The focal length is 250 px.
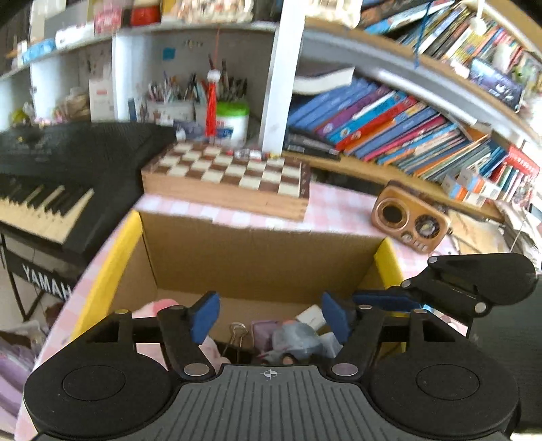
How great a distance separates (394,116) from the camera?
483mm

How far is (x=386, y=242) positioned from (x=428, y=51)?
490 millimetres

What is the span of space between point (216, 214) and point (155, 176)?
12.7cm

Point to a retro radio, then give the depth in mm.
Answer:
[412, 220], 382 mm

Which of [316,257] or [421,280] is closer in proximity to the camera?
[421,280]

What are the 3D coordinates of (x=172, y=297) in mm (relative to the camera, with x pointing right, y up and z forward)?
(-116, -73, 271)

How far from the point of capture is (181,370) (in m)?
0.058

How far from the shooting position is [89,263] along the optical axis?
29.6cm

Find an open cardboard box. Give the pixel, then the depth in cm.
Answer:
(257,251), 23.1 cm

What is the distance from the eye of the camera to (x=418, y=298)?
0.140 meters

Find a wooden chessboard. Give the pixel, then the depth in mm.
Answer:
[230, 169], 415 mm

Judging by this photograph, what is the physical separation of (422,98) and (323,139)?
26.0 centimetres

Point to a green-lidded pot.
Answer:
(232, 118)

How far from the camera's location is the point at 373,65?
1.657 ft

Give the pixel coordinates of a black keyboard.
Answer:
(51, 176)

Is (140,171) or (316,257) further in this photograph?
(140,171)

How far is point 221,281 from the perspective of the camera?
262 millimetres

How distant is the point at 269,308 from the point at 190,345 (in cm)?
22.0

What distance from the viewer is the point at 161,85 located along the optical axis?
0.557 m

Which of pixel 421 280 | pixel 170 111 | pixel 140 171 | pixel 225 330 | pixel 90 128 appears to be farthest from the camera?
pixel 170 111

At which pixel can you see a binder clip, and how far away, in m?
[237,330], 0.257 m

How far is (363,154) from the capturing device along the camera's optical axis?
55.4 centimetres

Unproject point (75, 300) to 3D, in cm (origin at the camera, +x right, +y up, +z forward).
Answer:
(-24.5, -8.2, 23.6)
